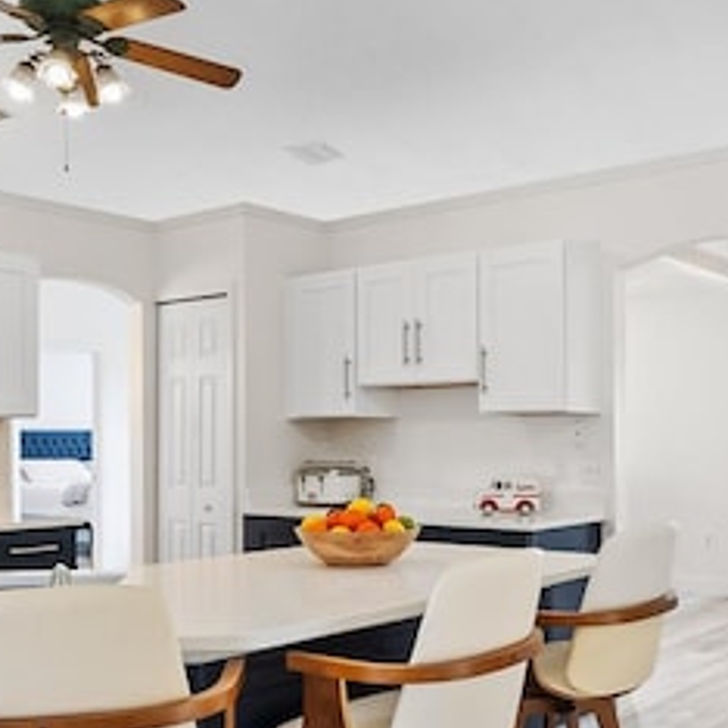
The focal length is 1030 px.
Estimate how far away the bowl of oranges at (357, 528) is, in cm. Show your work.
Opposite edges: (297, 535), (418, 530)
True span ≈ 32.2 cm
Span in the image = √((418 − 297)² + (535 − 530)²) = 121 px
Distance = focal length × true span / span in the image = 1030 × 32.2 / 121 = 274.1 cm
